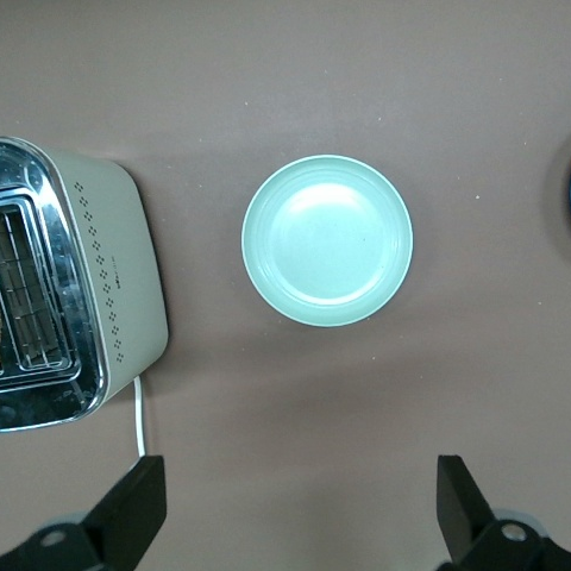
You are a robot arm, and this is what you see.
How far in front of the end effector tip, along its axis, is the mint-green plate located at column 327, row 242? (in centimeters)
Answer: around 40.1 centimeters
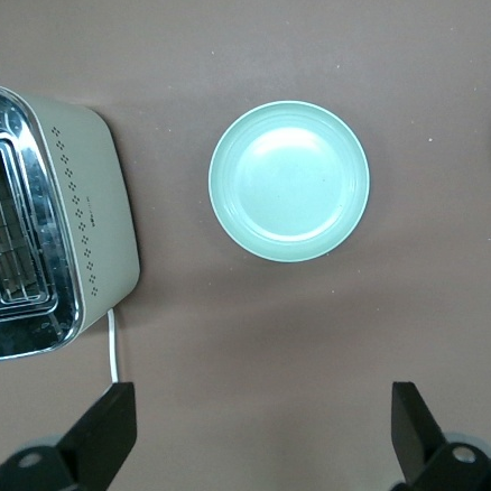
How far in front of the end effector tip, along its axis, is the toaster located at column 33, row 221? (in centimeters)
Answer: around 22.3 centimeters
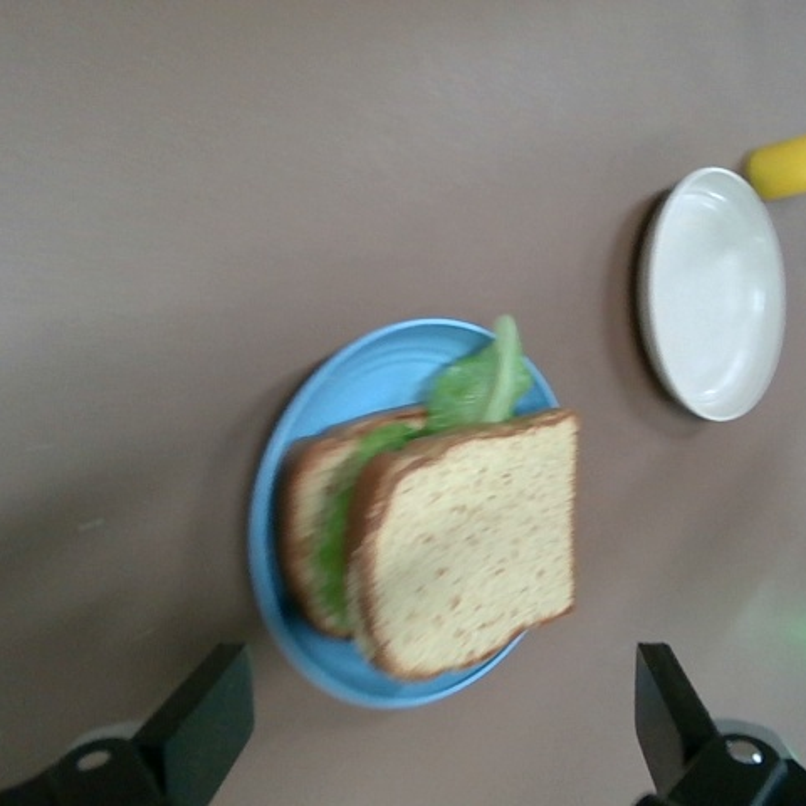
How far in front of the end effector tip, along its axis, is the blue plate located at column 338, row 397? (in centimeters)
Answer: around 16.6 centimeters
